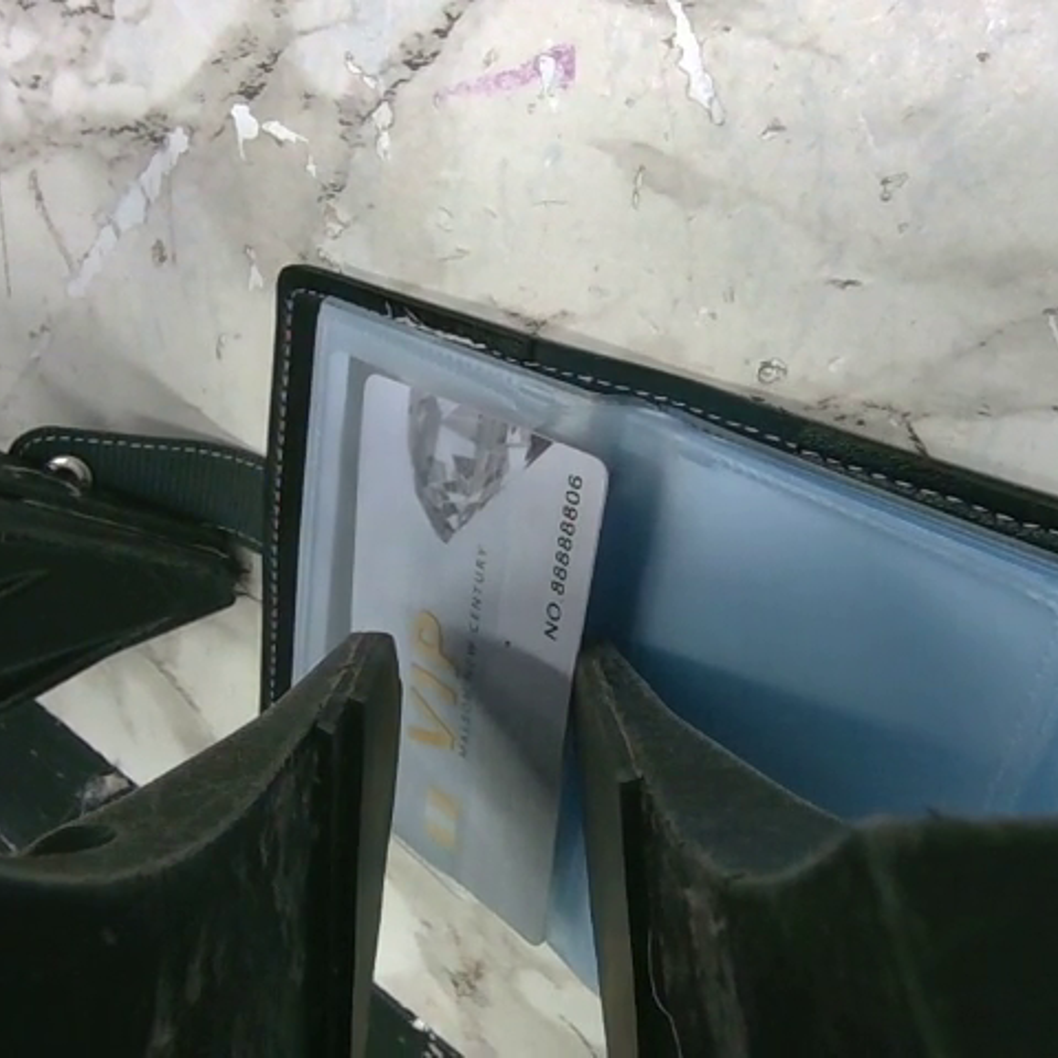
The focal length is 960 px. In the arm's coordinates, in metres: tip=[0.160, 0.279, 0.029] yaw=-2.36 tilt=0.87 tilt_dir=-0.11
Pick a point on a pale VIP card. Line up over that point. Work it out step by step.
Pale VIP card: pixel (481, 494)
Where the gripper would land: (495, 650)
Offset right in the picture ≈ -0.002 m
Offset up in the picture ≈ 0.025 m
Picture right, in the arm's axes = (cos(yaw), sin(yaw)) = (cos(-2.36), sin(-2.36)) = (-0.710, -0.704)
Picture up, in the arm's axes = (-sin(yaw), cos(yaw)) = (0.704, -0.710)
Move = offset right × picture right + offset up × picture up = -0.002 × (-0.710, -0.704) + 0.025 × (0.704, -0.710) = (0.019, -0.016) m
New position = tip + move = (0.160, 0.279) + (0.019, -0.016) = (0.179, 0.263) m
Length of the move = √(0.019² + (-0.016)²) = 0.025 m
Already lined up (within 0.02 m)? 0.025 ≥ 0.02, so no
